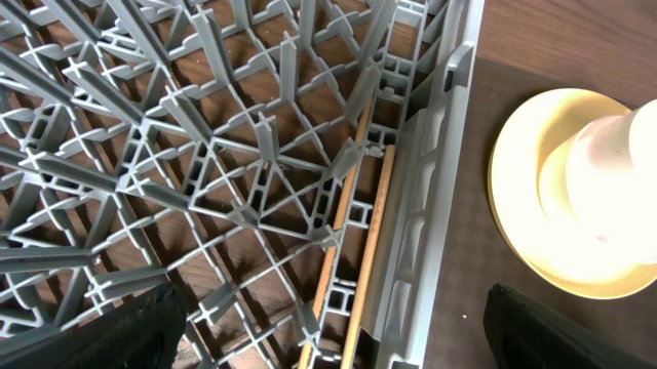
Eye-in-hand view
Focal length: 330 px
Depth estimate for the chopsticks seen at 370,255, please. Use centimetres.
approximately 25.1 cm
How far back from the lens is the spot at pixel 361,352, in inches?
approximately 10.0 in
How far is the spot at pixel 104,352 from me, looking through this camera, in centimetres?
approximately 6.7 cm
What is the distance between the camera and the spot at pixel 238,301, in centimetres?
approximately 23.9 cm
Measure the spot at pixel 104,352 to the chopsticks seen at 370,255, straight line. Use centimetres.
approximately 19.9 cm
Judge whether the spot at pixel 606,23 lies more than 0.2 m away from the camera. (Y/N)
Y
